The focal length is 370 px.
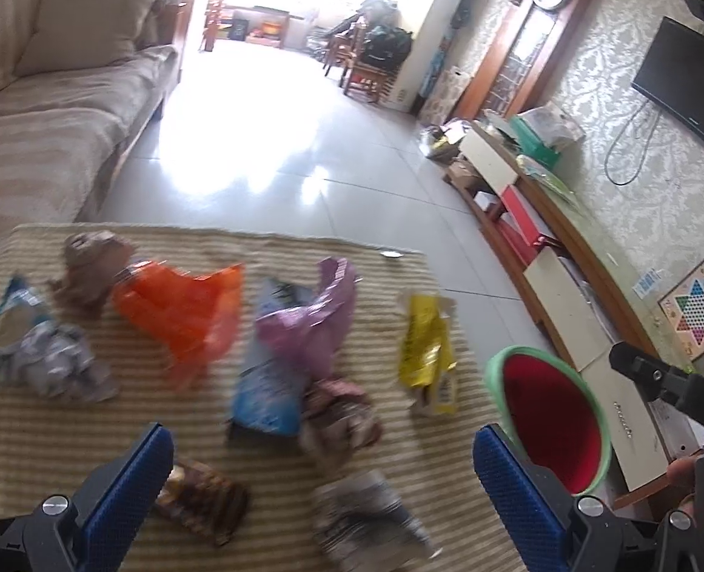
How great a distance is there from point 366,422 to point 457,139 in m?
2.262

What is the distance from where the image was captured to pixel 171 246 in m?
0.367

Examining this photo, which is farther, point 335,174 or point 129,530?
point 335,174

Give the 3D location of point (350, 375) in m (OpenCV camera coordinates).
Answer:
(-0.001, 0.083, 0.338)

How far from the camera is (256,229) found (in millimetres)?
1164

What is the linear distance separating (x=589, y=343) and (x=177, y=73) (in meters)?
2.438

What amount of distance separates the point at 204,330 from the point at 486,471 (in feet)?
0.820

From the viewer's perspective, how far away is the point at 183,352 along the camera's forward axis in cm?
26.6

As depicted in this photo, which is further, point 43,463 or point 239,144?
point 239,144

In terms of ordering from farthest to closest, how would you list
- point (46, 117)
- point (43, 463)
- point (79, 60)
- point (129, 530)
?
point (79, 60), point (46, 117), point (43, 463), point (129, 530)

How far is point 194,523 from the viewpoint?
0.590 feet

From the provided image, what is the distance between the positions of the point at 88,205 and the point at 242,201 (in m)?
0.677

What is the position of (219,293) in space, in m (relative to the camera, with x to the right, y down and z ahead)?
(-0.111, 0.005, 0.300)

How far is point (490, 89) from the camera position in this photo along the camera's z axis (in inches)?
83.44

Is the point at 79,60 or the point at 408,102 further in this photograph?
the point at 408,102

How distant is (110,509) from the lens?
5.9cm

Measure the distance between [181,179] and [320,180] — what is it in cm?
57.9

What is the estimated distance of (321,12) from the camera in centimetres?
356.6

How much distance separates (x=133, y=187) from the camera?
3.632 ft

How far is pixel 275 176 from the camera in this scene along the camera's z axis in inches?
56.71

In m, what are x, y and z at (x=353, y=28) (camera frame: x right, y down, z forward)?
(0.056, -2.276, 2.719)

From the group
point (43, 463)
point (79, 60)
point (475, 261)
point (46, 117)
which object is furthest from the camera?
point (475, 261)

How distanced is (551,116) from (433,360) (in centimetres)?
198.1
